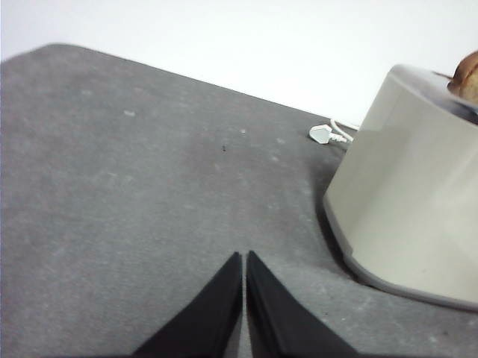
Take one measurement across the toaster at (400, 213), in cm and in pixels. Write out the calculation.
Actual size ≈ 21.5 cm
Edges: (400, 65), (400, 295)
Size in the image = 295 − 65 = 230 px
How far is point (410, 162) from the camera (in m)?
0.269
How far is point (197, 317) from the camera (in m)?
0.079
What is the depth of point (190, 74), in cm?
71.4
